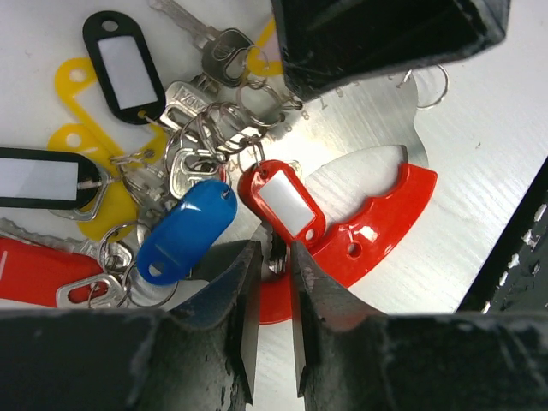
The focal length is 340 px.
need width of the blue-tagged key at (185, 235)
Roughly is fine.
Answer:
About 2 centimetres across.
Measure the straight-line distance from the red tag at (32, 270) to the yellow tag at (73, 137). Roughly is fine.
Answer:
My estimate is 5 centimetres.
Camera distance of the blue-tagged key at (185, 235)? Roughly is fine.
Answer:
13 centimetres or so.
wondering how long the blue-tagged key at (185, 235) is
Roughly is fine.
Answer:
Around 5 centimetres, longest side.
